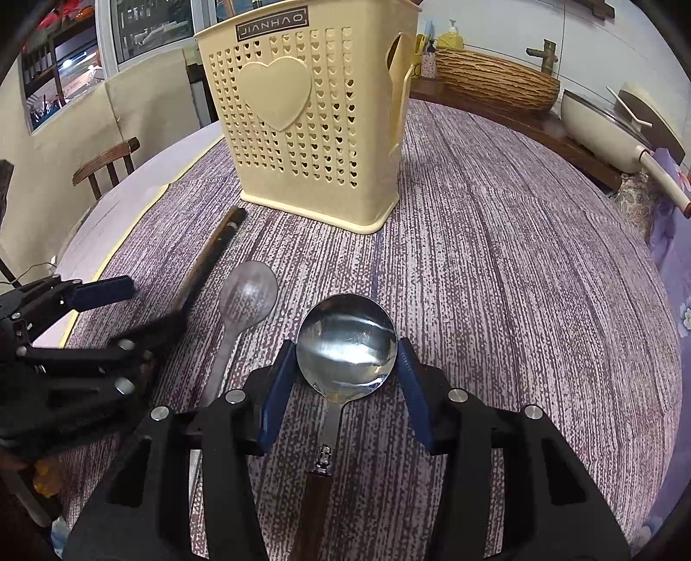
[INFO] distance camera to the cream utensil basket near column 311, row 121: 5.3 inches
[INFO] the cream utensil basket near column 311, row 121 to the translucent plastic spoon near column 246, row 302 dist: 4.3 inches
[INFO] the translucent plastic spoon near column 246, row 302 range from camera: 5.4 inches
[INFO] the metal ladle spoon near column 347, row 352 → point column 401, row 300 length: 2.0 inches
[INFO] distance between point column 225, row 207 and the purple woven tablecloth near column 497, row 281: 8.8 inches
[INFO] camera-to-point column 401, row 300 distance: 5.8 inches
[INFO] estimated depth of the metal ladle spoon near column 347, row 352: 4.4 inches
